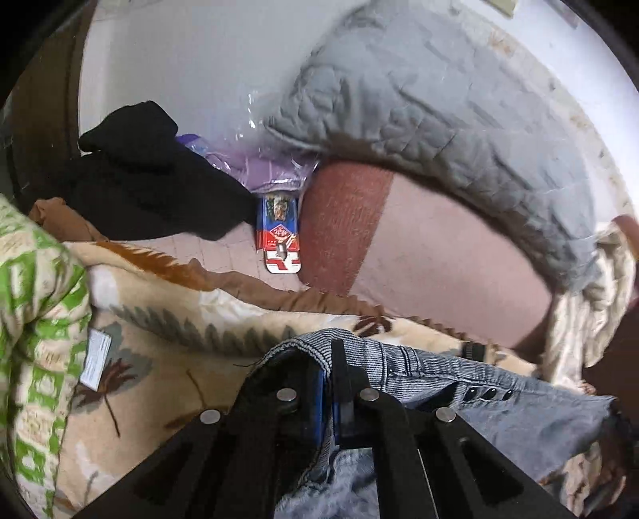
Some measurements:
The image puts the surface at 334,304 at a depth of 30 centimeters.
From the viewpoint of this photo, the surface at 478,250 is 30 centimeters away.
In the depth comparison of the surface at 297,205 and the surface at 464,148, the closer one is the surface at 464,148.
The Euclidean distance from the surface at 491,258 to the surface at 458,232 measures 8 centimeters.
